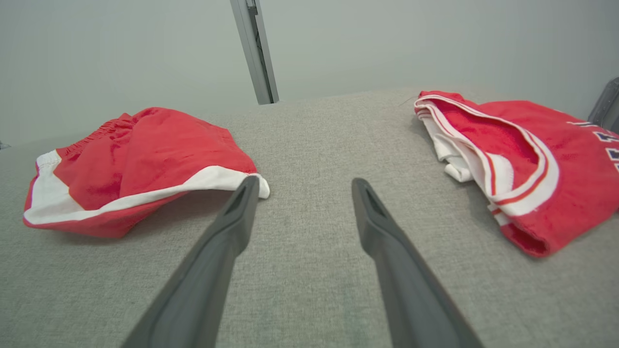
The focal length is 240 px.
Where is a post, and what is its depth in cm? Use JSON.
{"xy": [254, 48], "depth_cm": 62.2}
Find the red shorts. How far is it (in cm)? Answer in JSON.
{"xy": [145, 149], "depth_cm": 21.5}
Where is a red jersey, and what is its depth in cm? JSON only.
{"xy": [532, 159], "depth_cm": 18.6}
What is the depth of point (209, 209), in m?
0.209
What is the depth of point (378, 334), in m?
0.129
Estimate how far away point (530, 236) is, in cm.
15.0
